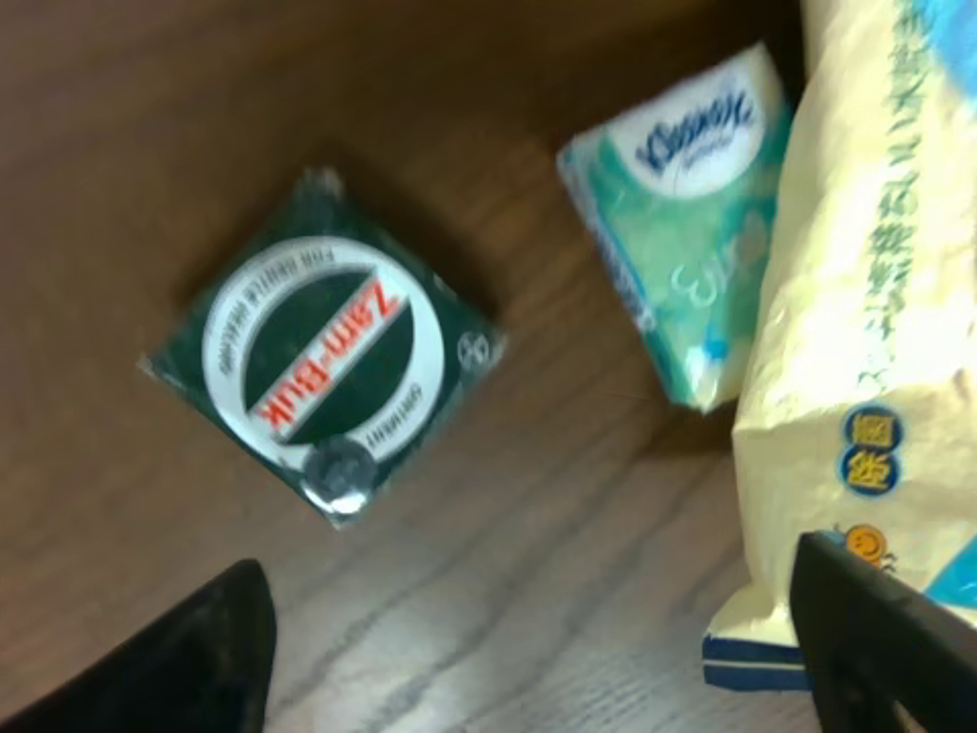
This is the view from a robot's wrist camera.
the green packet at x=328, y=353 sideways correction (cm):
left: 4.5
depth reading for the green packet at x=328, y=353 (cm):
15.7
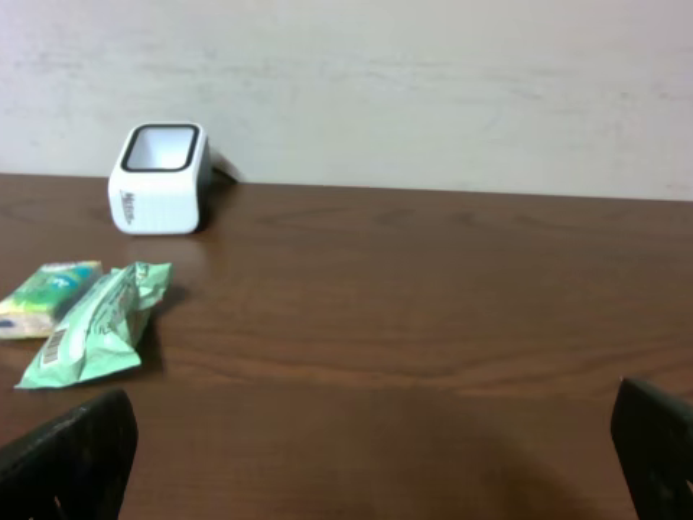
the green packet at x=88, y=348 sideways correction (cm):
left: 17.8
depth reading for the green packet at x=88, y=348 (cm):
29.8
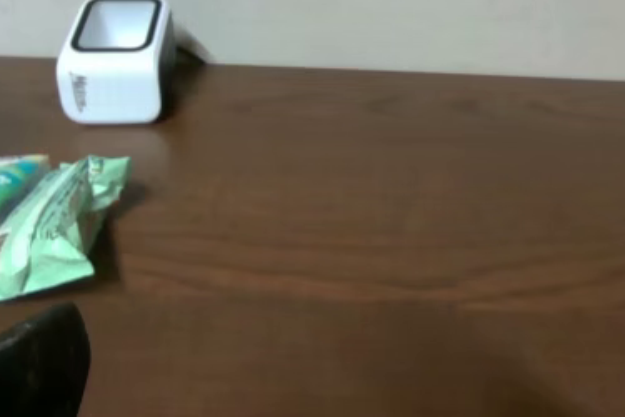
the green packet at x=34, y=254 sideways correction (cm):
left: 17.8
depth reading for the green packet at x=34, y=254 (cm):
29.8
